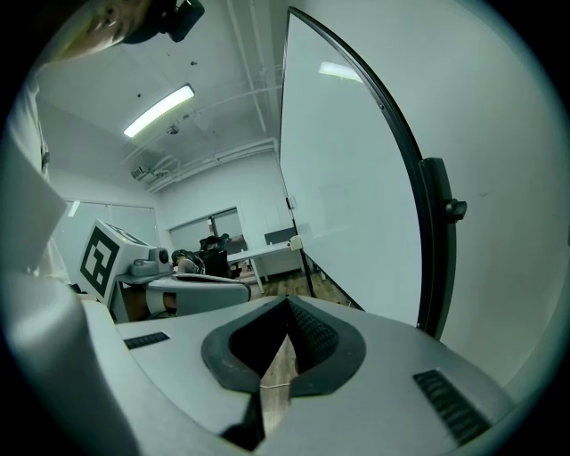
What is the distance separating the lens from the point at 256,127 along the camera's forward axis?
8.861ft

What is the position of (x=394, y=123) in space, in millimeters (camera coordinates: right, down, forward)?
(135, -129, 114)

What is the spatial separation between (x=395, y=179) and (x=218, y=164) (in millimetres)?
3290

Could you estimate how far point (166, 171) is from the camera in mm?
2430

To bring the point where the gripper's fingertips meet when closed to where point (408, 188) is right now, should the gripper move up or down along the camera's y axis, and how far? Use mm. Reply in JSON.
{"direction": "up", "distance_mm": 103}

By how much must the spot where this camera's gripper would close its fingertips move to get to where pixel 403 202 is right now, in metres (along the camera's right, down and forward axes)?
(0.168, -0.087, 0.042)

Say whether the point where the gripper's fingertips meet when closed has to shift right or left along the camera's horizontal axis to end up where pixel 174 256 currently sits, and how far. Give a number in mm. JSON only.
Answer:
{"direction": "left", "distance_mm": 1651}

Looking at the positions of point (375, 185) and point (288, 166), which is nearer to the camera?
point (375, 185)

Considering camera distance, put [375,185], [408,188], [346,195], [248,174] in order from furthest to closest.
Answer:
[248,174]
[346,195]
[375,185]
[408,188]

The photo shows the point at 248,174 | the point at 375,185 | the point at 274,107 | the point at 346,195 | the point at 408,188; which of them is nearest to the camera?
the point at 408,188

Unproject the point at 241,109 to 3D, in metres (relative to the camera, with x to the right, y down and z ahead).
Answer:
(-0.896, -2.369, 2.132)

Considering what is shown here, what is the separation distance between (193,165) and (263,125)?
1.719 m

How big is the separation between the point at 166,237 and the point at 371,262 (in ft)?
14.081

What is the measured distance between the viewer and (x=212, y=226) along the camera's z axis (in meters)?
2.982

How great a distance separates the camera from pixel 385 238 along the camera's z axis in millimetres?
206

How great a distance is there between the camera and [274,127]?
266.9 cm

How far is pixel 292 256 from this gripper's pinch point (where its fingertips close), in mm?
2825

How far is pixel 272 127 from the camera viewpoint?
2.660 metres

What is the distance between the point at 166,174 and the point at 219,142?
5.016 ft

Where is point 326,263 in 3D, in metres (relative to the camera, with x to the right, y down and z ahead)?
(0.189, 0.169, 0.610)

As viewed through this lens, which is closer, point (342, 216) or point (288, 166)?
point (342, 216)

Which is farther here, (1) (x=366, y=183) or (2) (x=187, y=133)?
(2) (x=187, y=133)

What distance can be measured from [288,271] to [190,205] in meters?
2.866

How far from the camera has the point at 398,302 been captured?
0.621ft

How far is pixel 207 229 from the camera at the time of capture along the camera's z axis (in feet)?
9.842

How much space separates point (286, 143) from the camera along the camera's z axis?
73.1cm

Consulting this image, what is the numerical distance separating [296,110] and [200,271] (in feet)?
6.366
